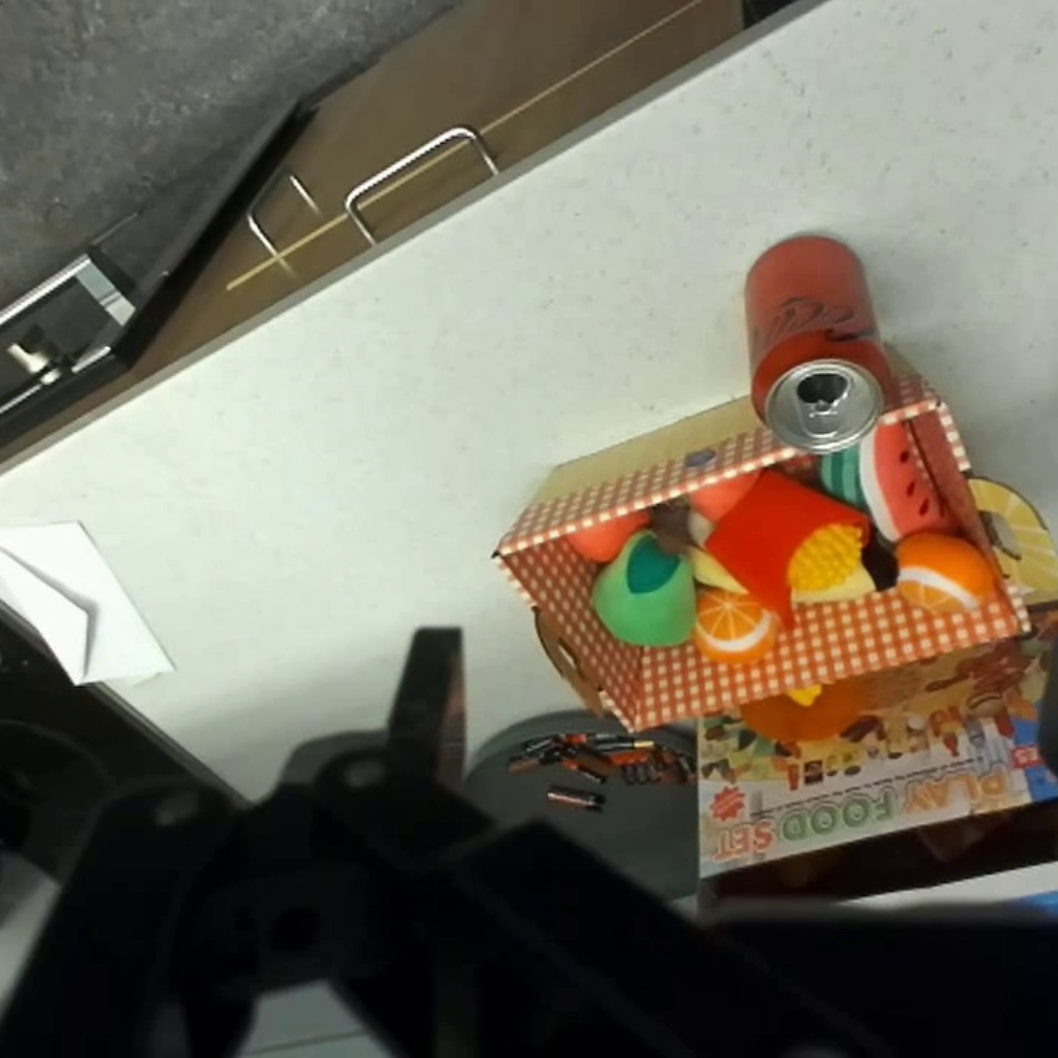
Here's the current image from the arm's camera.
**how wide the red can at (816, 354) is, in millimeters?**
Somewhere near 63 mm.

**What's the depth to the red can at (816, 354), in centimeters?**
Roughly 50.6 cm.

